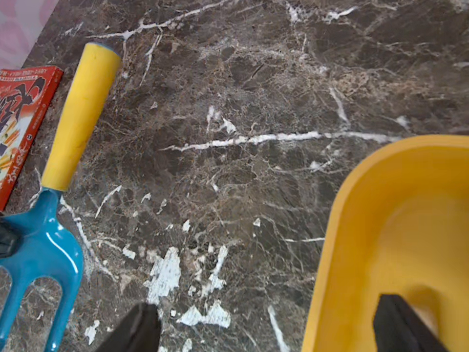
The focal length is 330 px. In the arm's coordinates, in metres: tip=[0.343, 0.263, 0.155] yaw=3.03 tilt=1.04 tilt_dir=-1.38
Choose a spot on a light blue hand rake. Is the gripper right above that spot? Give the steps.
Light blue hand rake: at (48, 256)
Where the gripper would land: (366, 328)
Offset right in the image: about -0.187 m
Offset up in the image: about 0.038 m
Image right, in the arm's axes = (cos(yaw), sin(yaw)) = (cos(3.03), sin(3.03)) = (-0.994, 0.111)
Image up, in the arm's axes = (-sin(yaw), cos(yaw)) = (-0.111, -0.994)
Move = offset right * image right + offset up * image up = -0.187 * (-0.994, 0.111) + 0.038 * (-0.111, -0.994) = (0.182, -0.059) m
Target = tip + move = (0.343, 0.263) + (0.182, -0.059) = (0.525, 0.204) m
Distance to move = sqrt(0.182^2 + (-0.059)^2) = 0.191 m
Lined up (within 0.02 m)? 0.191 >= 0.02, so no
